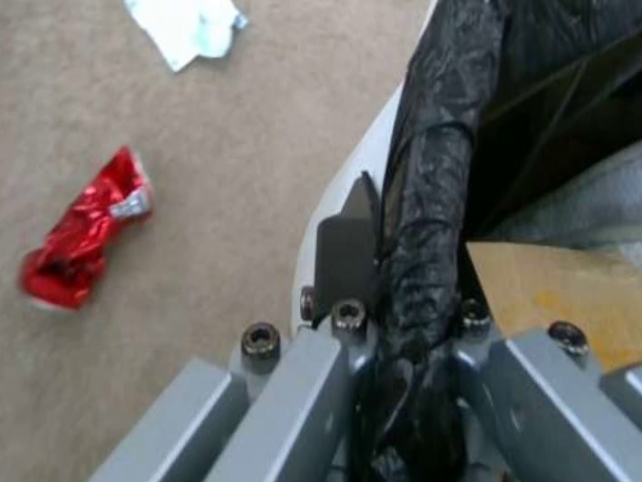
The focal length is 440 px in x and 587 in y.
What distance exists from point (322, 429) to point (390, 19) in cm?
56.7

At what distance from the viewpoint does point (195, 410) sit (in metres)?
0.077

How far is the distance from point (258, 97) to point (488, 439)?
0.452 meters

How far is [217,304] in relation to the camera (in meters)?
0.427

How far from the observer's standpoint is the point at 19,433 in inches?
14.37

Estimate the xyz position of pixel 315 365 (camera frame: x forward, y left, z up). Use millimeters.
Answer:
(84, 1, -17)

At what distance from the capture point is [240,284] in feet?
1.435

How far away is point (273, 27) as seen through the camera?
0.537 metres

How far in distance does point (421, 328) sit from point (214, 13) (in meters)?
0.478

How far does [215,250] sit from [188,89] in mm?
145

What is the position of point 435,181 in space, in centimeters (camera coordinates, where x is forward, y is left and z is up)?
(10.3, -2.7, 1.1)

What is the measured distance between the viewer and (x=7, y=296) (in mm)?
391

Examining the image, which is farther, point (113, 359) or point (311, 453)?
point (113, 359)

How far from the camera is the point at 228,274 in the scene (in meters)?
0.438

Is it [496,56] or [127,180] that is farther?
[127,180]

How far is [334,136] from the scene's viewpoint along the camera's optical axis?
509mm

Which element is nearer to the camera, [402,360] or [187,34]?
[402,360]

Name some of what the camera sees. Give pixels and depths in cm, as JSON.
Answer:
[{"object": "crumpled white tissue", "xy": [181, 14], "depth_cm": 49.8}]
